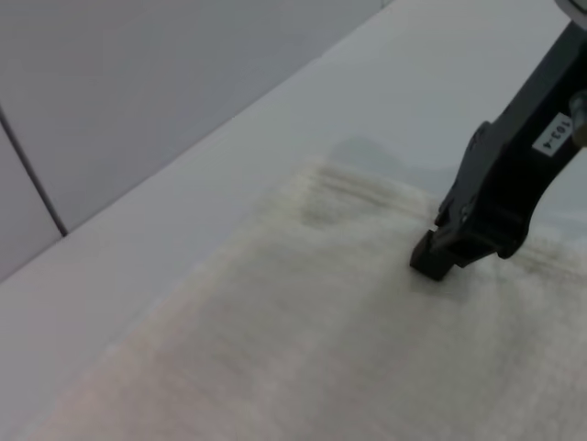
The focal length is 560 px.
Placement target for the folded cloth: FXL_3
Which is further into the scene, the spot at (578, 243) or the spot at (434, 87)? Answer: The spot at (434, 87)
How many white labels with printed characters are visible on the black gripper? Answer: There is one white label visible on the gripper.
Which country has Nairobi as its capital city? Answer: Nairobi is the capital city of Kenya.
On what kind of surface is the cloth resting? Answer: The cloth is resting on a smooth, pale surface.
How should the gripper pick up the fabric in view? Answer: Pinch it gently near the hemmed edge.
What is the depth value of the towel near (274, 350)? Measure in cm. Answer: 29.6 cm
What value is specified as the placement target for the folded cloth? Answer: FXL_3
